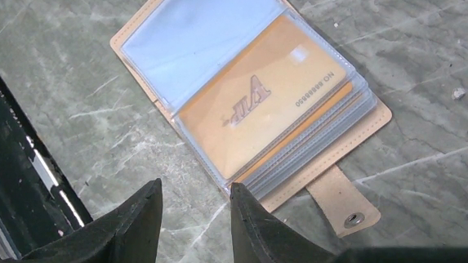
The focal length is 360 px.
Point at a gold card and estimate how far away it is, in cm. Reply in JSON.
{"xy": [284, 75], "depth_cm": 19.4}
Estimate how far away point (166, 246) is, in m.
0.23
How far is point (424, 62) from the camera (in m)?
0.19
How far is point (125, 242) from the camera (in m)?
0.08
